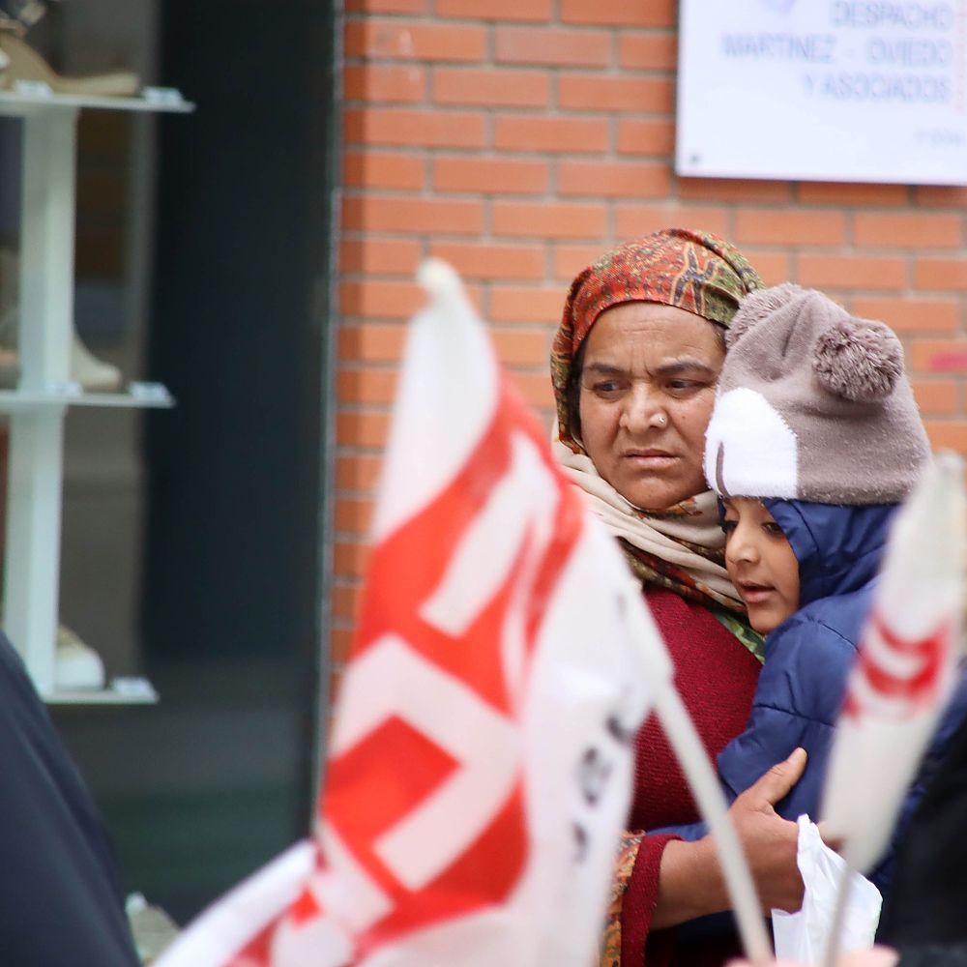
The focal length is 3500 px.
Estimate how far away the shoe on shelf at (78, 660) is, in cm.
806.2
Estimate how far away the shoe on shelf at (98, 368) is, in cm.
804.7
